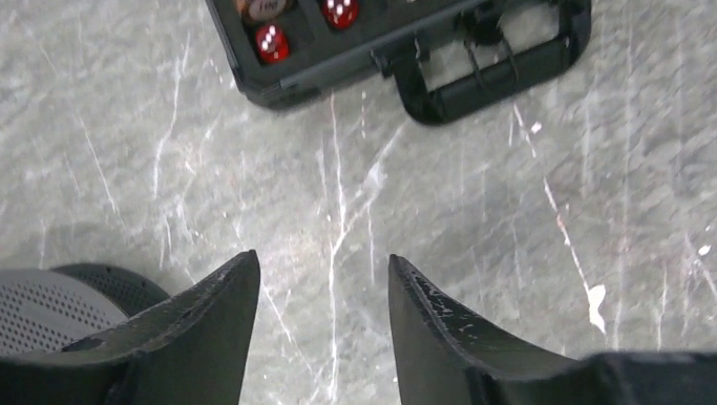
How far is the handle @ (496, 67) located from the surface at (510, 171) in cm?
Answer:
approx. 7 cm
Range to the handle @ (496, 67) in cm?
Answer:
approx. 31 cm
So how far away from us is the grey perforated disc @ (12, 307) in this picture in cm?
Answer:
approx. 27 cm
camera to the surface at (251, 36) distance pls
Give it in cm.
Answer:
approx. 31 cm
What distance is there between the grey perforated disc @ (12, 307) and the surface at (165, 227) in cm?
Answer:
approx. 11 cm
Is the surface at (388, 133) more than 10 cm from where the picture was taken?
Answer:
yes
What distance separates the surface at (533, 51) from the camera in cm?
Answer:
approx. 32 cm
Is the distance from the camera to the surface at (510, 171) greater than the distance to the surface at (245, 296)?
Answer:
yes
